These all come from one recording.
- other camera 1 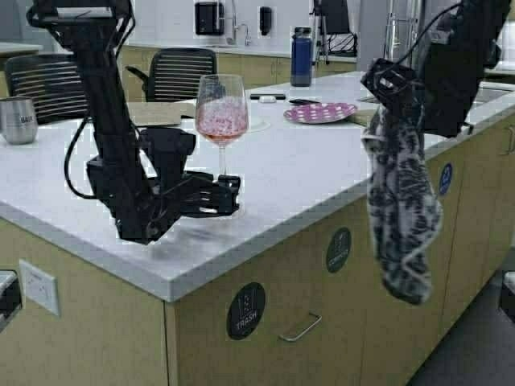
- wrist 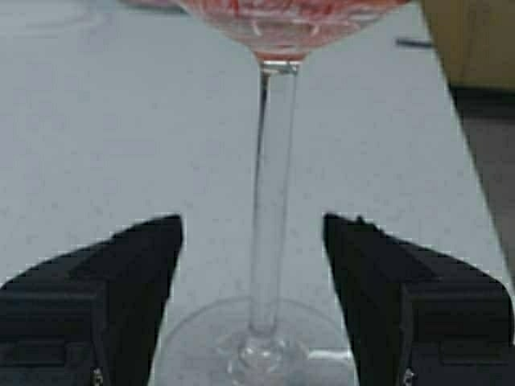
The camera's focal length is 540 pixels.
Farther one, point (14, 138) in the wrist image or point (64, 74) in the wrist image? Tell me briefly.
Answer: Point (64, 74) in the wrist image, I'd say.
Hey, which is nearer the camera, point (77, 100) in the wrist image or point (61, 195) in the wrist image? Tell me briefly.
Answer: Closer: point (61, 195) in the wrist image
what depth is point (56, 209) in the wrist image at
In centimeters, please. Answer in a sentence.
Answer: Point (56, 209) in the wrist image sits about 24.5cm away.
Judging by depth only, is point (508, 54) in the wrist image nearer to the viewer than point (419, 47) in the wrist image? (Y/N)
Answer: N
